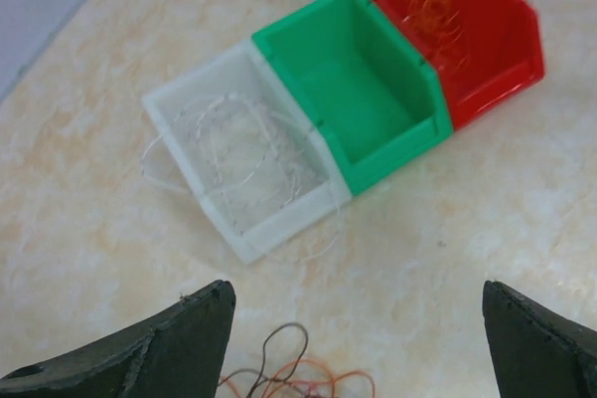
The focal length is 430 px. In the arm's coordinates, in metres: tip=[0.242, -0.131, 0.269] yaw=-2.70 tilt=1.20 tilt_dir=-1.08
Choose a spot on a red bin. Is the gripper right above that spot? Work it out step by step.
Red bin: at (474, 37)
Going straight down, the gripper lands at: (391, 350)
Error right in the picture ≈ 0.099 m
Error up in the picture ≈ 0.336 m
Picture right, in the arm's axes = (cos(yaw), sin(yaw)) = (cos(-2.70), sin(-2.70)) = (-0.904, -0.427)
Picture up, in the arm's axes = (-sin(yaw), cos(yaw)) = (0.427, -0.904)
Move = error right × picture right + error up × picture up = 0.099 × (-0.904, -0.427) + 0.336 × (0.427, -0.904) = (0.054, -0.346) m
New position = tip + move = (0.242, -0.131) + (0.054, -0.346) = (0.296, -0.477) m
Length of the move = √(0.054² + (-0.346)²) = 0.350 m
Lined up (within 0.02 m)? 0.350 ≥ 0.02, so no
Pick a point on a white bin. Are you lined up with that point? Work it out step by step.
White bin: at (248, 148)
Going straight down, the gripper lands at: (391, 350)
Error right in the picture ≈ -0.149 m
Error up in the picture ≈ 0.210 m
Picture right, in the arm's axes = (cos(yaw), sin(yaw)) = (cos(-2.70), sin(-2.70)) = (-0.904, -0.427)
Picture up, in the arm's axes = (-sin(yaw), cos(yaw)) = (0.427, -0.904)
Move = error right × picture right + error up × picture up = -0.149 × (-0.904, -0.427) + 0.210 × (0.427, -0.904) = (0.224, -0.126) m
New position = tip + move = (0.242, -0.131) + (0.224, -0.126) = (0.466, -0.257) m
Length of the move = √(0.224² + (-0.126)²) = 0.257 m
Lined up (within 0.02 m)? 0.257 ≥ 0.02, so no
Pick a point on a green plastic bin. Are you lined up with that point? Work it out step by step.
Green plastic bin: at (360, 80)
Going straight down, the gripper lands at: (391, 350)
Error right in the picture ≈ -0.030 m
Error up in the picture ≈ 0.295 m
Picture right, in the arm's axes = (cos(yaw), sin(yaw)) = (cos(-2.70), sin(-2.70)) = (-0.904, -0.427)
Picture up, in the arm's axes = (-sin(yaw), cos(yaw)) = (0.427, -0.904)
Move = error right × picture right + error up × picture up = -0.030 × (-0.904, -0.427) + 0.295 × (0.427, -0.904) = (0.153, -0.254) m
New position = tip + move = (0.242, -0.131) + (0.153, -0.254) = (0.395, -0.385) m
Length of the move = √(0.153² + (-0.254)²) = 0.297 m
Lined up (within 0.02 m)? 0.297 ≥ 0.02, so no
